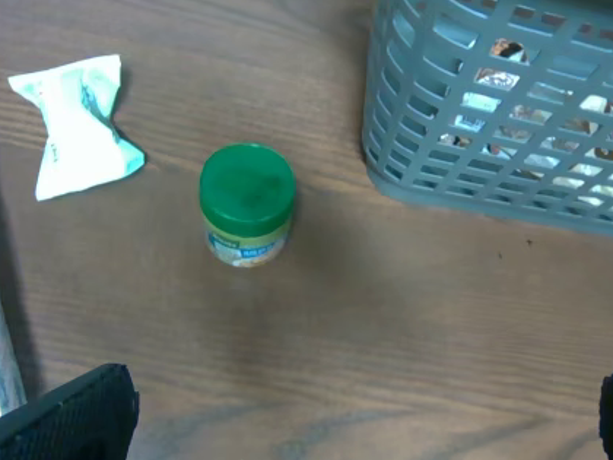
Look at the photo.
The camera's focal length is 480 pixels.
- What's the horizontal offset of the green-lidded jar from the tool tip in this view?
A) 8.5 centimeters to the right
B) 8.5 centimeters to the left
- B
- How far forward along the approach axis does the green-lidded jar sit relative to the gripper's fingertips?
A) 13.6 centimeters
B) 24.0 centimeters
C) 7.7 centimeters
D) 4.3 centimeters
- B
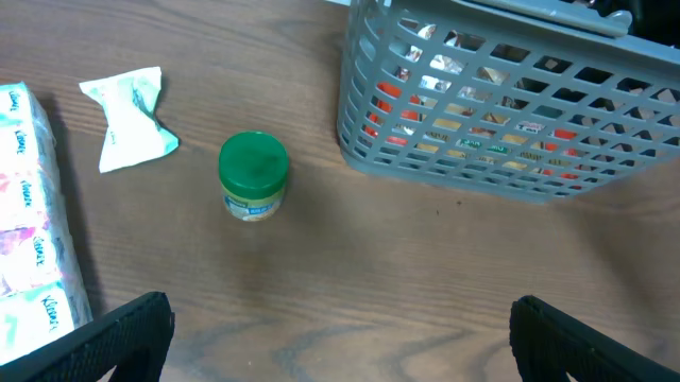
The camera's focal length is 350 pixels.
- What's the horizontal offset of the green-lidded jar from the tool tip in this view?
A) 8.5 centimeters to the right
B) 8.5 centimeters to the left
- B
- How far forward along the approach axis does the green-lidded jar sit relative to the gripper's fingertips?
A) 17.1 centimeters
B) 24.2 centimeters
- B
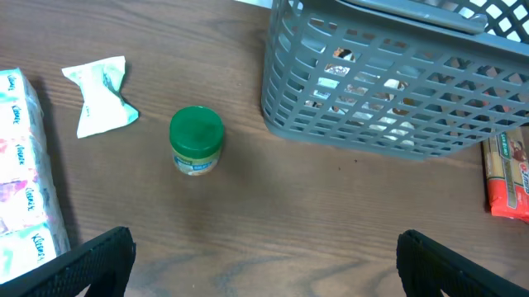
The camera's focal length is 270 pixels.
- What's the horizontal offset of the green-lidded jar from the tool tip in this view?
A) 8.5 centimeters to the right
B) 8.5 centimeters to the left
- B
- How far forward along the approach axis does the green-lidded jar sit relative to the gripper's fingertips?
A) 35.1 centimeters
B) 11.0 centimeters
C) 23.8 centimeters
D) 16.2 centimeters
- C
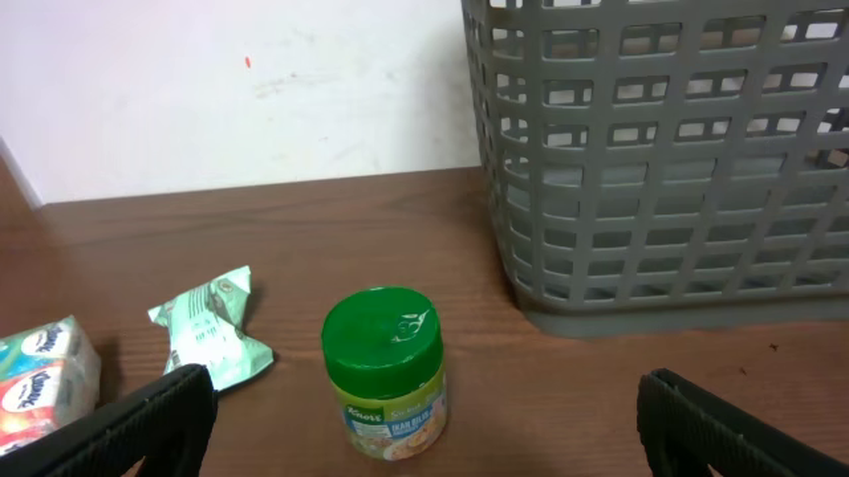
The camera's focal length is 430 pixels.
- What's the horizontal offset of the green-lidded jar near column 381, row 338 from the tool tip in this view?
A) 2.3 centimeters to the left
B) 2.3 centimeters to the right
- A
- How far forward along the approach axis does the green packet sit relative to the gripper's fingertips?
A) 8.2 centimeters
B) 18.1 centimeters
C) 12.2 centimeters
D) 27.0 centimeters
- B
